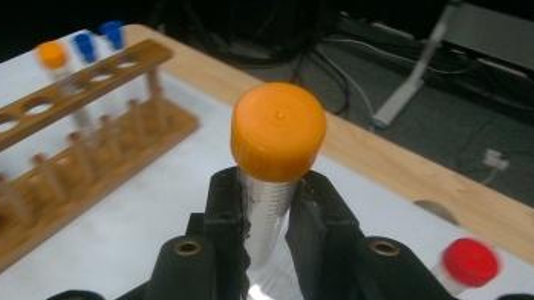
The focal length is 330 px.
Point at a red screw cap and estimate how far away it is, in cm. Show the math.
Pixel: (472, 262)
Edges: (454, 278), (487, 246)
Size in pixels = √((487 - 454)² + (278 - 246)²) = 46 px
Physical size ≈ 2.1 cm
Depth = focal length · physical size / size in pixels = 330 · 2.1 / 46 = 15.1 cm
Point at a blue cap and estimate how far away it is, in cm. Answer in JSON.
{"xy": [110, 28], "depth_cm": 28.3}
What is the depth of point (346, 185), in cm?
34.0
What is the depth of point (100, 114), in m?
0.395
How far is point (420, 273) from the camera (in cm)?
6.1
